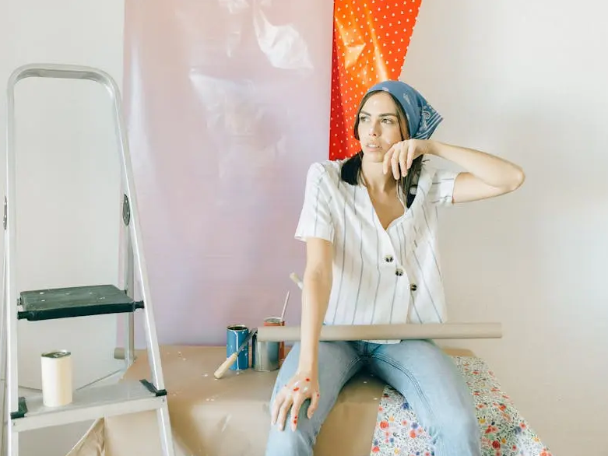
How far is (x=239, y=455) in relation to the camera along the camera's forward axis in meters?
1.42

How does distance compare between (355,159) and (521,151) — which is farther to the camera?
(521,151)

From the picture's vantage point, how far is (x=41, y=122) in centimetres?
180

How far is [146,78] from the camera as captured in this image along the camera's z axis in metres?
1.74

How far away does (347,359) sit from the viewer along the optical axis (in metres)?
1.48

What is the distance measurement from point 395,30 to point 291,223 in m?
0.62

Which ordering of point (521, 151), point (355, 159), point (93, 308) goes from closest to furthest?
point (93, 308), point (355, 159), point (521, 151)

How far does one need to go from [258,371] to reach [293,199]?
497 millimetres

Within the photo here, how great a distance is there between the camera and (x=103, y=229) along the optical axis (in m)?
1.84

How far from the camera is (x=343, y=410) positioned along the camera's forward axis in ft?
4.55

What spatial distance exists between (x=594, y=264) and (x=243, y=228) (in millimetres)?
1108

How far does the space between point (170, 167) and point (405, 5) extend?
2.61 ft

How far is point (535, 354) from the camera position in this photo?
77.3 inches

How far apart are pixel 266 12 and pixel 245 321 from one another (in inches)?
34.9

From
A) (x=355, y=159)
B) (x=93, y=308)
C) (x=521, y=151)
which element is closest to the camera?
(x=93, y=308)

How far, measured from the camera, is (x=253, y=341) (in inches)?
65.7

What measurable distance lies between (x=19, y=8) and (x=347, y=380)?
138cm

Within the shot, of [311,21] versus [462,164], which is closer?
[462,164]

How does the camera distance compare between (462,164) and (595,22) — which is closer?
(462,164)

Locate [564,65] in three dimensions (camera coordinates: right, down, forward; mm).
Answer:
(793, -495, 1869)

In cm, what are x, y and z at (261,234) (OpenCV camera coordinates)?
(-12, 2, 179)

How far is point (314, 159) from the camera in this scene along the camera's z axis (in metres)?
1.78

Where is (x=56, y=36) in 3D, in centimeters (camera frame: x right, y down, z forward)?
(-71, -55, 178)
